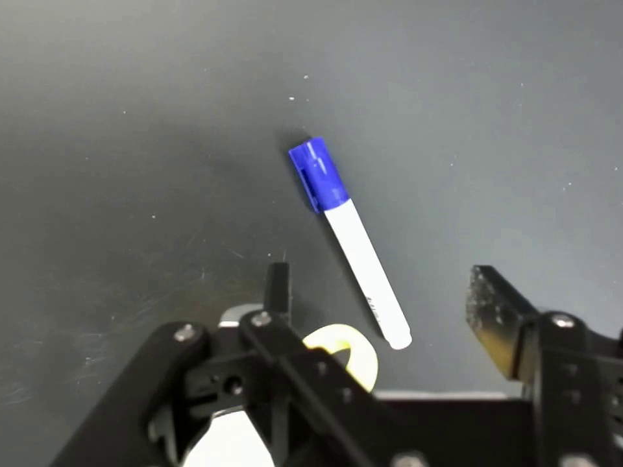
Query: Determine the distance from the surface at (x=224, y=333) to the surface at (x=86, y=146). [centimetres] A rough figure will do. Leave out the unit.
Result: 16
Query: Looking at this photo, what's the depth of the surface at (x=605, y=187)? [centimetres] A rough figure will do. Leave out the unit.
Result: 30
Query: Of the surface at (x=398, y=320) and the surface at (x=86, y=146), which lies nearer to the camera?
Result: surface at (x=86, y=146)
